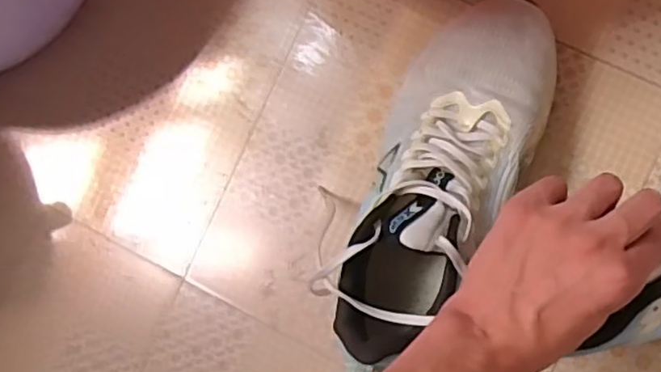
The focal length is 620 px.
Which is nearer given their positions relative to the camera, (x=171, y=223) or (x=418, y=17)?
(x=418, y=17)

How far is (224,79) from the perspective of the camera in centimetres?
54.5

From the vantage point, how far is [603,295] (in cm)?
28.9

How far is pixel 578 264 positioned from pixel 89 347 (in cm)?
42.1

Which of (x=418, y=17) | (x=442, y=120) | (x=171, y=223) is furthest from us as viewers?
(x=171, y=223)

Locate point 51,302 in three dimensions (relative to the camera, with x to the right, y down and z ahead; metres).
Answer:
(-0.226, 0.100, 0.581)

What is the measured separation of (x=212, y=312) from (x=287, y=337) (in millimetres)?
62

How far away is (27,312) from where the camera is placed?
0.59 meters

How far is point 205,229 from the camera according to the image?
538 millimetres

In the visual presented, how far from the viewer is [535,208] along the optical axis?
12.49 inches

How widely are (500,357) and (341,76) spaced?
0.28 meters

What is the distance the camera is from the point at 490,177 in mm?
404

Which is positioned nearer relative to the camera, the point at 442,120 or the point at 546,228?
the point at 546,228

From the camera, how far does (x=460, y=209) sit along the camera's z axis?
15.06 inches

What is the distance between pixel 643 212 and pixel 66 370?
0.47 meters

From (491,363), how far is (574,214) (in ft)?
0.29

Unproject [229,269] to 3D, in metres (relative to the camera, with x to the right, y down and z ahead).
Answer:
(-0.076, 0.068, 0.528)

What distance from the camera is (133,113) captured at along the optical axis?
0.57 metres

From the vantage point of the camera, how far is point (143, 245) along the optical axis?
1.820 feet

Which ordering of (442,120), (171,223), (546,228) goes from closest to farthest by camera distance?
(546,228) → (442,120) → (171,223)

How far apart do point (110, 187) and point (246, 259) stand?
0.13 meters

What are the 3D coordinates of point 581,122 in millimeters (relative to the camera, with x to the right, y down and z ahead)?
(187, -48, 441)
